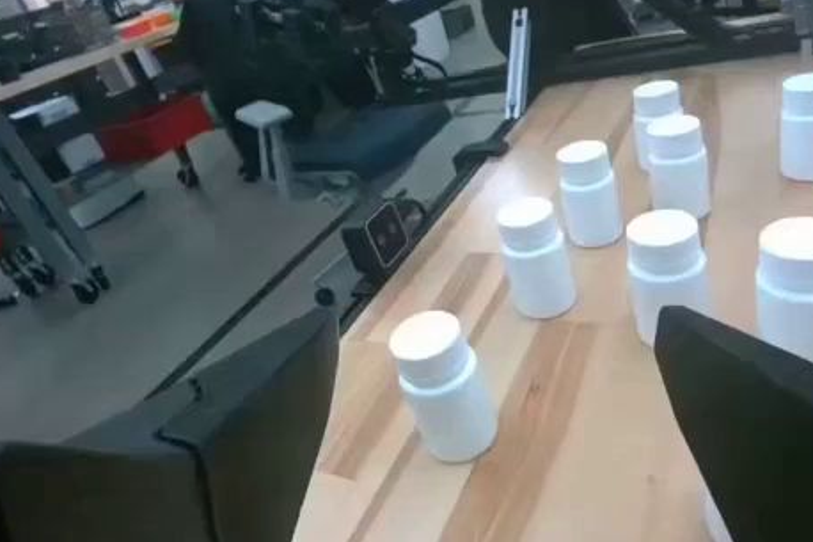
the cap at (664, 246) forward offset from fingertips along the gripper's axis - 16.7 centimeters.
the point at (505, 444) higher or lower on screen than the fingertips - Lower.
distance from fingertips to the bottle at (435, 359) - 16.0 centimeters.
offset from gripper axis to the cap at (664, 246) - Right by 9.7 centimeters; down by 5.1 centimeters.
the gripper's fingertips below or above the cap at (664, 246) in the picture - Below.
